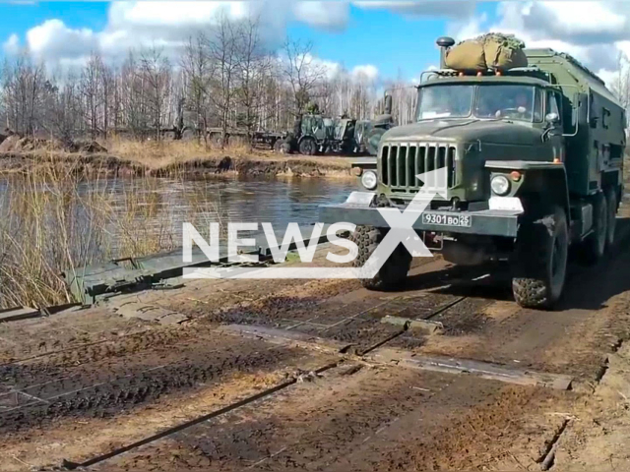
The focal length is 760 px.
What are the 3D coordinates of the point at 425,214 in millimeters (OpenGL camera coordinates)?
(1076, 206, -7340)

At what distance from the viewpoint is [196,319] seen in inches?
276

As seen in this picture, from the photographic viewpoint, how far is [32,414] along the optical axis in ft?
14.9

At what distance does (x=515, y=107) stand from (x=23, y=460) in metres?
6.46

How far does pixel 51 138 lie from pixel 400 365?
28.5 ft

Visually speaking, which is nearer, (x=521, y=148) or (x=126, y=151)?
(x=521, y=148)

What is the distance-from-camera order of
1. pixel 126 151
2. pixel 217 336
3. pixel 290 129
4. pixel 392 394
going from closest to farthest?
pixel 392 394, pixel 217 336, pixel 126 151, pixel 290 129

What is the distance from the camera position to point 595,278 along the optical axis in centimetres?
976

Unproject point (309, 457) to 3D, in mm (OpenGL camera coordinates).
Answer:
(-29, -1188, -4043)

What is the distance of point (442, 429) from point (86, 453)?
6.70ft

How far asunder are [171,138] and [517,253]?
42.1 m

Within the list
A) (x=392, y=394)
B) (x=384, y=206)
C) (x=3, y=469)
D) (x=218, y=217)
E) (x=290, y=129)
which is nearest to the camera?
(x=3, y=469)

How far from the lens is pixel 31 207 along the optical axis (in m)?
9.12

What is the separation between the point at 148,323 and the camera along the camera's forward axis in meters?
6.82

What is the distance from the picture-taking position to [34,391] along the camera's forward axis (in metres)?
4.93

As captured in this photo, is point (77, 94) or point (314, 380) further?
point (77, 94)

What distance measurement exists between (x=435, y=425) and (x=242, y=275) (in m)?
4.88

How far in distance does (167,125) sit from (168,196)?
37.0 metres

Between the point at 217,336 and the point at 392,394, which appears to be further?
the point at 217,336

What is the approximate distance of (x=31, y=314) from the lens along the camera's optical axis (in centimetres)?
703

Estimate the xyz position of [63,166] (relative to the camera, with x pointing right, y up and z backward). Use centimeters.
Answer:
(-326, 90, -980)

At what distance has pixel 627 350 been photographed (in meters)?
6.35

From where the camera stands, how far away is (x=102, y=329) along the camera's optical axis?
654 cm
